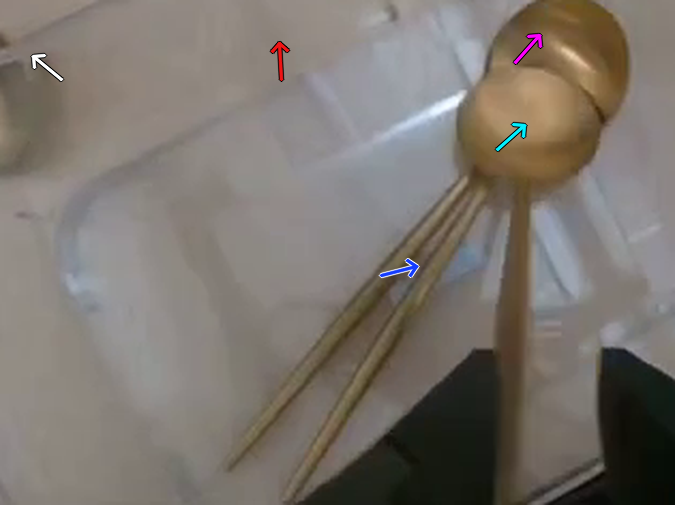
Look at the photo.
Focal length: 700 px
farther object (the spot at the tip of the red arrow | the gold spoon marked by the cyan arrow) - The spot at the tip of the red arrow.
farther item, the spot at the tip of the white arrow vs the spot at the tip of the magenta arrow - The spot at the tip of the white arrow.
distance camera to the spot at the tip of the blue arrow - 26 centimeters.
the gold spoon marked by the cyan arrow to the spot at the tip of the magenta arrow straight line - 3 centimeters.
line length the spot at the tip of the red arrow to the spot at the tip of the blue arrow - 10 centimeters.
